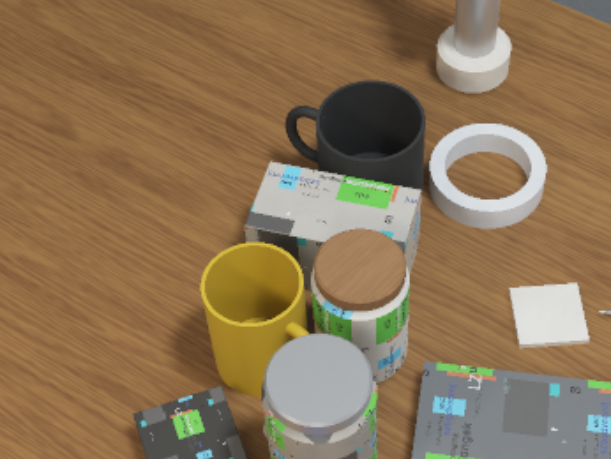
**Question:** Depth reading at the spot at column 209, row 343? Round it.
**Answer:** 1.02m

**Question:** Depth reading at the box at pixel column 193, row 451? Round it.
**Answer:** 0.93m

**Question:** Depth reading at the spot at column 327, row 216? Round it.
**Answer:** 1.00m

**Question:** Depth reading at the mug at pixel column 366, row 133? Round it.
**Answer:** 1.11m

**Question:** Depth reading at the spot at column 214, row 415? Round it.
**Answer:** 0.94m

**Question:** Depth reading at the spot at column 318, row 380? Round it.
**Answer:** 0.83m

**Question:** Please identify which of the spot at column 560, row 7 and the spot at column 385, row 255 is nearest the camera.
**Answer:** the spot at column 385, row 255

